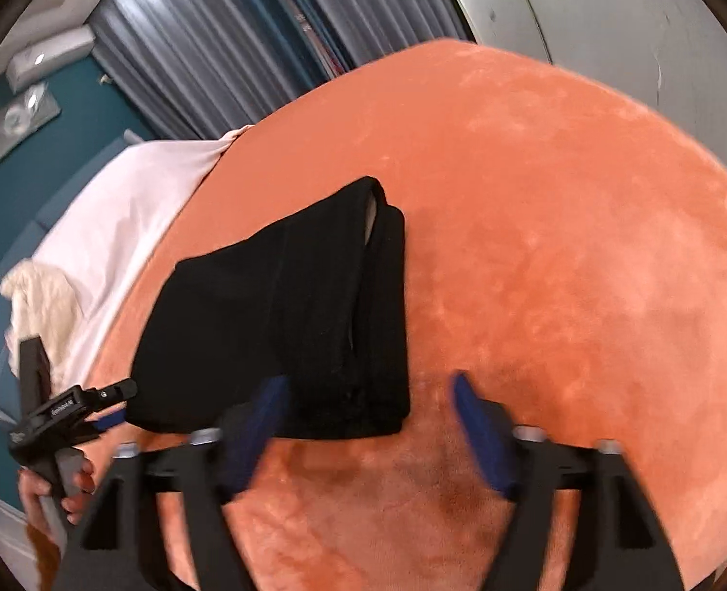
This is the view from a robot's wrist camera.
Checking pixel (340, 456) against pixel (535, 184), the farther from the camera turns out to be pixel (535, 184).
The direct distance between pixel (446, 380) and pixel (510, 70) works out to 0.64 m.
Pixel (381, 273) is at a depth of 0.21 m.
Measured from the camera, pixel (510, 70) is 0.43 m away.
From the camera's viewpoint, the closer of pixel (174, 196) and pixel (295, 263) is pixel (295, 263).
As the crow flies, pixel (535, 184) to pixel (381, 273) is 0.16 m.
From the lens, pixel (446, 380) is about 0.16 m away.
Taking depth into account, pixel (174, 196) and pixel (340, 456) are 1.14 m apart.
